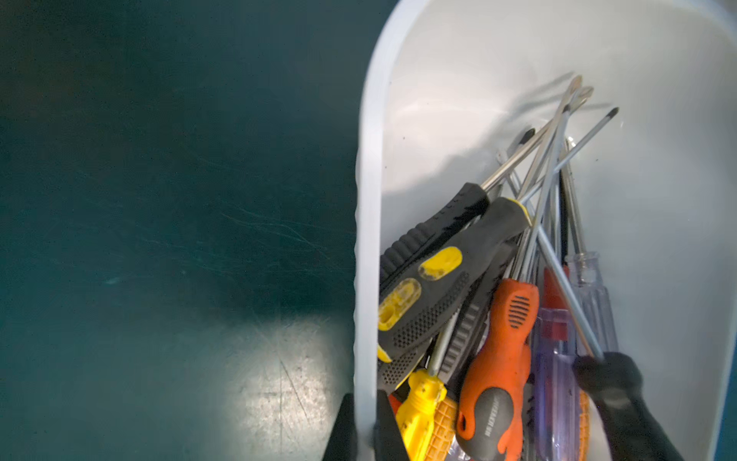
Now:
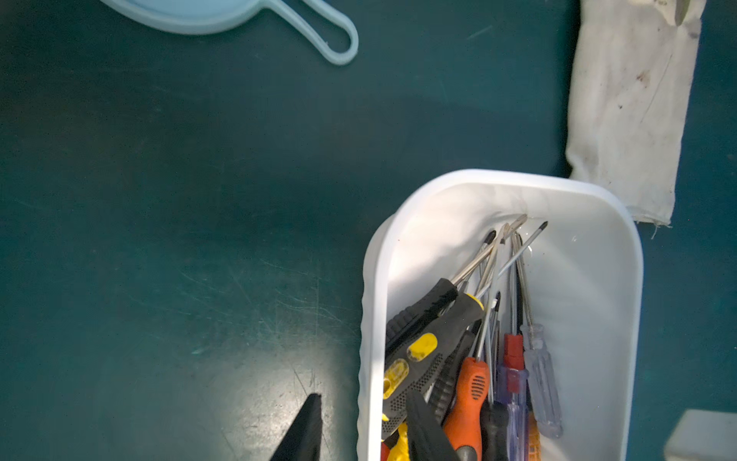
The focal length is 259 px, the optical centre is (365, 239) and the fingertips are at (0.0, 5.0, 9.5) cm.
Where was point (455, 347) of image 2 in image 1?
[486, 268]
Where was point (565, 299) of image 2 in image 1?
[630, 216]
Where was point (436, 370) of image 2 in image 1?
[459, 293]
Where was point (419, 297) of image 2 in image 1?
[435, 211]
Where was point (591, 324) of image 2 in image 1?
[670, 245]
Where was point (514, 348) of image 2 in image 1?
[557, 284]
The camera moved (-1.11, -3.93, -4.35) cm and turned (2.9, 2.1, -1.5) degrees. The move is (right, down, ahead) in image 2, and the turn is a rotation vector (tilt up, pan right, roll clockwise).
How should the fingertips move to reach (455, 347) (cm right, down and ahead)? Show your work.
In image 1: (486, 268)
Lens distortion: small, but non-square pixels can throw off triangulation
Estimated depth ~ 16.3 cm
Right of the camera ~ 5.7 cm
Down from the camera ~ 6.4 cm
Offset = (right, down, depth) - fingertips = (5.7, 6.4, 16.3) - (0.0, 5.0, 9.5) = (5.7, 1.4, 6.8) cm
Is that point where the fingertips would close? no
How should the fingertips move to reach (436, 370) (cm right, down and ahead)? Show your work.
In image 1: (459, 293)
Lens distortion: small, but non-square pixels can throw off triangulation
Estimated depth ~ 15.2 cm
Right of the camera ~ 4.2 cm
Down from the camera ~ 7.1 cm
Offset = (right, down, depth) - fingertips = (4.2, 7.1, 15.2) - (0.0, 5.0, 9.5) = (4.2, 2.1, 5.7) cm
Is that point where the fingertips would close? no
